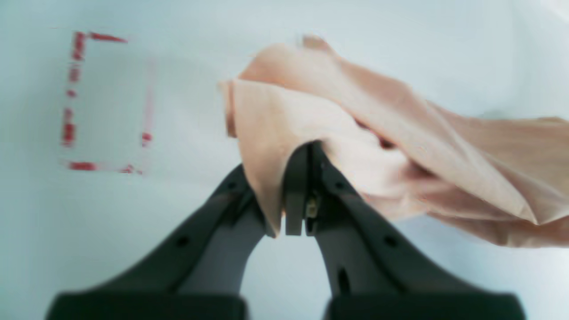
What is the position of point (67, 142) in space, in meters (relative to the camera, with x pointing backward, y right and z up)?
(-0.270, -0.252, 0.023)

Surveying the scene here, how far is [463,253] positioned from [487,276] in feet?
0.156

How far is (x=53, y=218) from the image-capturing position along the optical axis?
0.823 feet

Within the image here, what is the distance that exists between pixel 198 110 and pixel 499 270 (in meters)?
0.437

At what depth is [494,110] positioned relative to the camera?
0.391 meters

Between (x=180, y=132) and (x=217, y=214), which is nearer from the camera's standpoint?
(x=217, y=214)

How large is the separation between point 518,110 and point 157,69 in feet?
1.845

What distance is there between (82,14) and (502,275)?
25.29 inches

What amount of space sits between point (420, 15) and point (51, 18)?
54.5 centimetres

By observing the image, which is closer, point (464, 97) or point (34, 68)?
point (34, 68)

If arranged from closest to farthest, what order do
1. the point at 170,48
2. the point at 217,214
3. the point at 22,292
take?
1. the point at 217,214
2. the point at 22,292
3. the point at 170,48

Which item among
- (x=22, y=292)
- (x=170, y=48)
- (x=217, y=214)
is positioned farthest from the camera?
(x=170, y=48)

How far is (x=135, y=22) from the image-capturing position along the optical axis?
31.8cm

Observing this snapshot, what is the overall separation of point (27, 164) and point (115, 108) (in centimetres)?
10.6

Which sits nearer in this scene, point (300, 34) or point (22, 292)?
point (22, 292)

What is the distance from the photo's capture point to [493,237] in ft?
1.006

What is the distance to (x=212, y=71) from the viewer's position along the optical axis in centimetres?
32.0

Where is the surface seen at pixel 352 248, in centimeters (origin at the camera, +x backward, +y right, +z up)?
(-7.1, 1.9, -2.5)

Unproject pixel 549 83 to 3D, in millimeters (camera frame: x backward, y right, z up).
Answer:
(-430, 474, 144)

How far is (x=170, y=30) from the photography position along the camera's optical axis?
32.4cm

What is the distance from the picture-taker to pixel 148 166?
280mm

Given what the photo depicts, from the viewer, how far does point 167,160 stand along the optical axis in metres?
0.286

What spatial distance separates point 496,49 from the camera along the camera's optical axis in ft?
1.403
